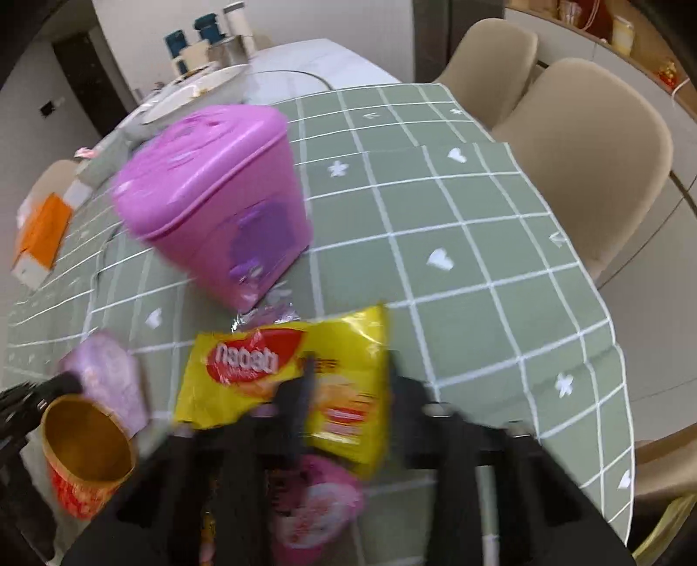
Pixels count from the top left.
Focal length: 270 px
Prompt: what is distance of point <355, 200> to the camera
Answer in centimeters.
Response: ~17.9 cm

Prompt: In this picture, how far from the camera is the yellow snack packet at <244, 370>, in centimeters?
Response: ~11.0 cm

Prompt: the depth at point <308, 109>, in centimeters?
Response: ~25.7 cm

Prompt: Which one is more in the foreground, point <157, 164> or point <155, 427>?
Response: point <157, 164>

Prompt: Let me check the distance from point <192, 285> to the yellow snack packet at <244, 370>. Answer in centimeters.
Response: ~9.1 cm

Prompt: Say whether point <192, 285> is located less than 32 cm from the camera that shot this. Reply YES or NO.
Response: YES

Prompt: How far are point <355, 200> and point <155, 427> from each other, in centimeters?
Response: ~20.4 cm

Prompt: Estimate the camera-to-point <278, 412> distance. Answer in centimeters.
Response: ~7.8 cm

